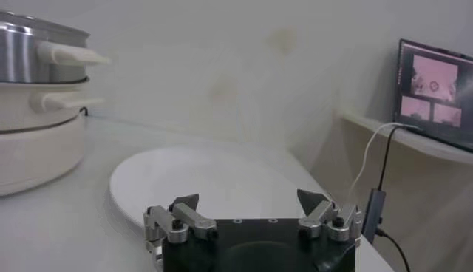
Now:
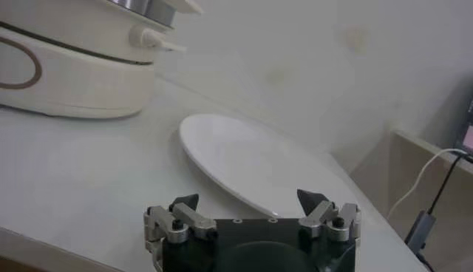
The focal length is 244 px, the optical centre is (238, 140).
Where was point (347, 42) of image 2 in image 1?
[275, 45]
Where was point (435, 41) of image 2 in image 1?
[353, 27]
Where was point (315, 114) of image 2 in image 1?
[265, 118]
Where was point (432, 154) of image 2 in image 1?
[373, 132]
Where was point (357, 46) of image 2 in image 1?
[285, 46]
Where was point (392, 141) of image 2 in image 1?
[342, 126]
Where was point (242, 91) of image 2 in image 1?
[188, 113]
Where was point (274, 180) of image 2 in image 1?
[219, 201]
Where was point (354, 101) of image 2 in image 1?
[297, 97]
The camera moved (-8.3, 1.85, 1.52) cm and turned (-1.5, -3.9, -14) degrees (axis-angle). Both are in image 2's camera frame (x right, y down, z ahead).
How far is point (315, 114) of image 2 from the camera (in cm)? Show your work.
Same point in image 1: (265, 118)
Lens distortion: small
With the camera's turn undone = (265, 118) rotated by (1.5, 3.9, 14) degrees = (287, 121)
Disparity in x = 287 - 315 = -28 px
Pixels from centre = 287 - 238 = 49 px
Depth = (focal length * move right - pixels from centre * move ahead) / disparity = (244 * (-8.3) - 49 * 1.52) / (-28) = (-2025.2 - 74.48) / (-28) = -2099.68 / (-28) = 75.0 cm
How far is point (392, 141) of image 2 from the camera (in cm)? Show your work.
Same point in image 1: (342, 126)
Lens distortion: small
With the camera's turn undone = (342, 126) rotated by (1.5, 3.9, 14) degrees = (363, 148)
Disparity in x = 363 - 392 = -29 px
Pixels from centre = 363 - 238 = 125 px
Depth = (focal length * move right - pixels from centre * move ahead) / disparity = (244 * (-8.3) - 125 * 1.52) / (-29) = (-2025.2 - 190) / (-29) = -2215.2 / (-29) = 76.4 cm
